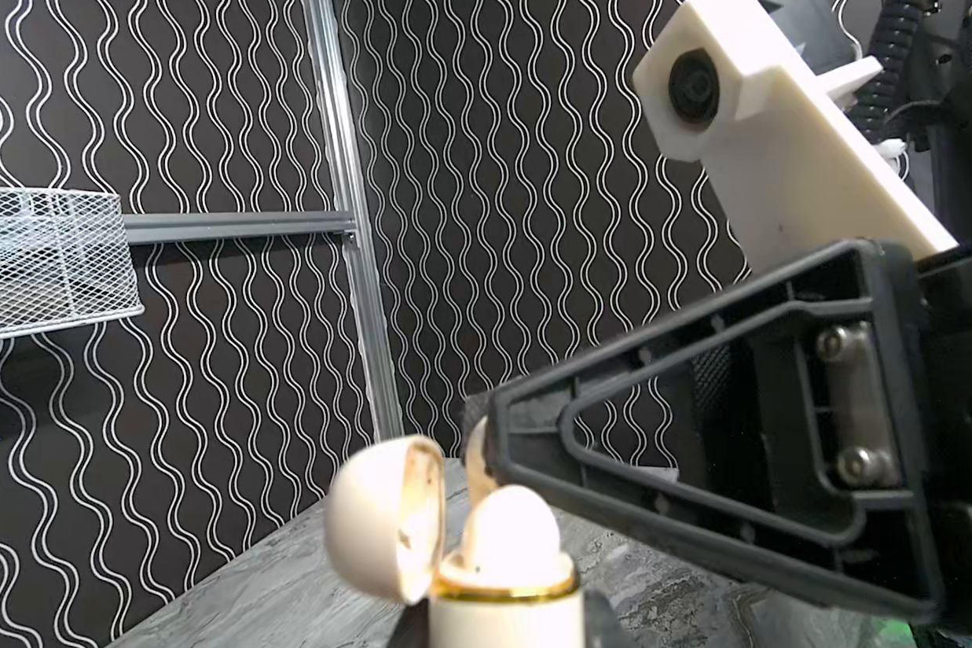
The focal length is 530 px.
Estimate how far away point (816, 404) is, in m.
0.107
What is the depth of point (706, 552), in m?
0.097
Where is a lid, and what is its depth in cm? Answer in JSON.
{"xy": [383, 519], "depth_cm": 7.0}
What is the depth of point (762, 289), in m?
0.106
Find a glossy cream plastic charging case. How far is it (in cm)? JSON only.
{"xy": [504, 587], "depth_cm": 6.9}
